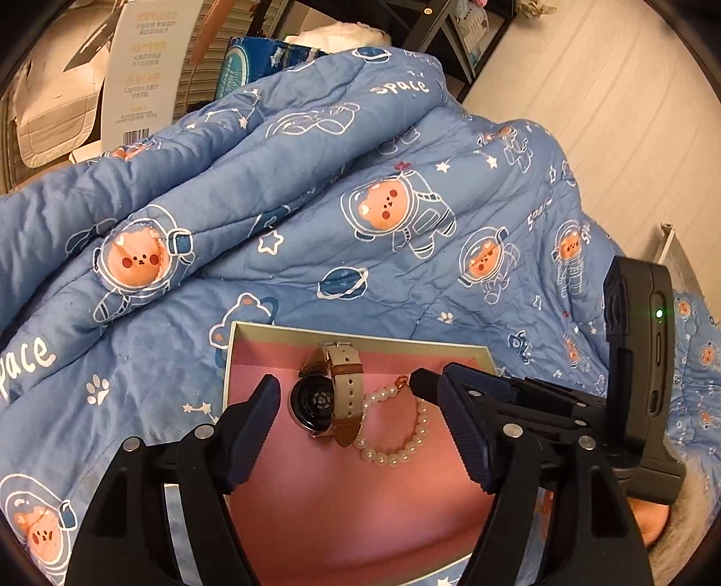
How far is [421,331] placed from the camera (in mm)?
270

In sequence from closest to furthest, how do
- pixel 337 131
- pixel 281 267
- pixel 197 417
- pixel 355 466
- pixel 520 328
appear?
pixel 197 417 < pixel 355 466 < pixel 337 131 < pixel 281 267 < pixel 520 328

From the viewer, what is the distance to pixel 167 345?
148 millimetres

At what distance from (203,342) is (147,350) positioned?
0.134 feet

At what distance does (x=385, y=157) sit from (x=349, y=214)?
0.368ft

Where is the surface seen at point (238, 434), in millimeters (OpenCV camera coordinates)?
(-38, 41, 73)

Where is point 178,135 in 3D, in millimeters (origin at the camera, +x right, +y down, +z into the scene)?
(-153, -142, 163)

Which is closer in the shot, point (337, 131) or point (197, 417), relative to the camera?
point (197, 417)

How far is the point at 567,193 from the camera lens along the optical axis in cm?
30.0

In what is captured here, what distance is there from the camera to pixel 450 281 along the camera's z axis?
0.295 metres

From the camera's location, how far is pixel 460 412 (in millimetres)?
89

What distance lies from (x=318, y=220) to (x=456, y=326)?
0.620 feet

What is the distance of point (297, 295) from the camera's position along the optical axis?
0.231 metres

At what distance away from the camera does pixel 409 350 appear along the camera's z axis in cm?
19.4

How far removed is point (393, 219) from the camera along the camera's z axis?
231 millimetres

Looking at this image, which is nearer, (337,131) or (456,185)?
(337,131)

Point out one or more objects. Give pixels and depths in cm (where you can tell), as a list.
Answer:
- tall white carton (139,67)
- quilt (315,216): 22.2 cm
- watch (325,400): 17.2 cm
- black shelf (432,27)
- shallow box (360,342)

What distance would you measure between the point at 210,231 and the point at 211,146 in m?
0.094
